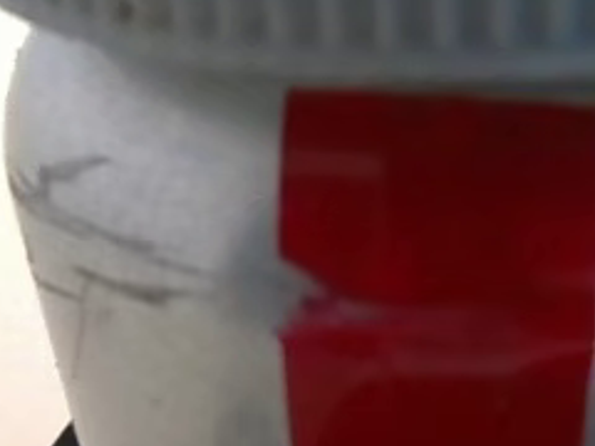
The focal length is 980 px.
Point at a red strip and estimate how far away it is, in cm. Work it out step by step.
Location: (440, 407)
Edges: (286, 377), (588, 390)
Apparent size = sqrt((588 - 286)^2 + (390 - 377)^2) = 302 px
Physical size ≈ 1.7 cm
Depth = focal length * physical size / apparent size = 980 * 1.7 / 302 = 5.5 cm
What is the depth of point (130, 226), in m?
0.057
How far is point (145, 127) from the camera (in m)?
0.056
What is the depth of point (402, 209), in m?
0.053
